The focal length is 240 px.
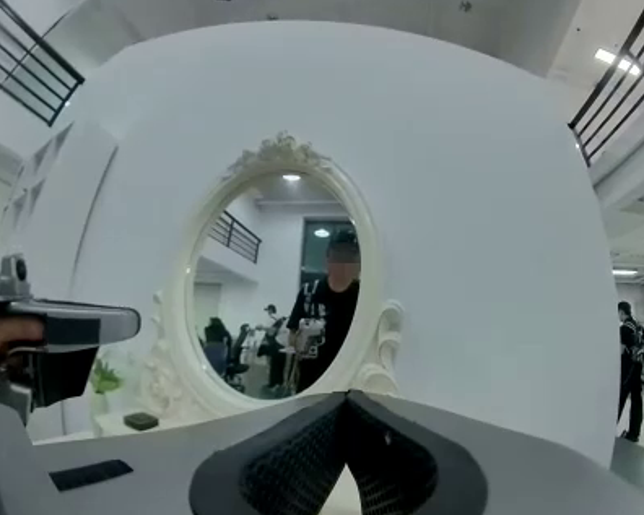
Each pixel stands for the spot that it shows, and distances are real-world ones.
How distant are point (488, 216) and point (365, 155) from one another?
0.332 metres

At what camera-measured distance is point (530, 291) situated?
42.6 cm

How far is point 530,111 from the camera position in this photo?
1.858ft

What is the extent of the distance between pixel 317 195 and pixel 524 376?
627 mm

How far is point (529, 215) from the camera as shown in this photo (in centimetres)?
47.4

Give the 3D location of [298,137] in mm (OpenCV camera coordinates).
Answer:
(-67, -329, 643)

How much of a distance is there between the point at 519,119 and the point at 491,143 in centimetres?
17.8

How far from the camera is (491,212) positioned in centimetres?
49.3

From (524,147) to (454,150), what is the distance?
22.5 centimetres

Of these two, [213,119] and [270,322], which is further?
[213,119]

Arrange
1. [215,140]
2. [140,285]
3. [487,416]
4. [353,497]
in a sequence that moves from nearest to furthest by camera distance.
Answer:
[353,497] → [487,416] → [140,285] → [215,140]

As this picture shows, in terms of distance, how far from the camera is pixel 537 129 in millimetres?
543

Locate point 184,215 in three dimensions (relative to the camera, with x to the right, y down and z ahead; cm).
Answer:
(-38.6, -12.1, 65.1)

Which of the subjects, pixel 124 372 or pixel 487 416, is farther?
pixel 124 372

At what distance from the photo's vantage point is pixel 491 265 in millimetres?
460

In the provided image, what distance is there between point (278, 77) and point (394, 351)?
0.933m

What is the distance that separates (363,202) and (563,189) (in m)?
0.556

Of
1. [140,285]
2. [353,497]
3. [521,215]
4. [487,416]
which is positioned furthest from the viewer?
[140,285]

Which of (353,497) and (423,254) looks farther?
(423,254)

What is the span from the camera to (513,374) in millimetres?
387

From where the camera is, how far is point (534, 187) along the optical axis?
0.492 meters

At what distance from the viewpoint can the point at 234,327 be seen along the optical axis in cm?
56.7

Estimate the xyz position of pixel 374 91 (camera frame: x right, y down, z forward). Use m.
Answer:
(0.151, -0.504, 0.663)
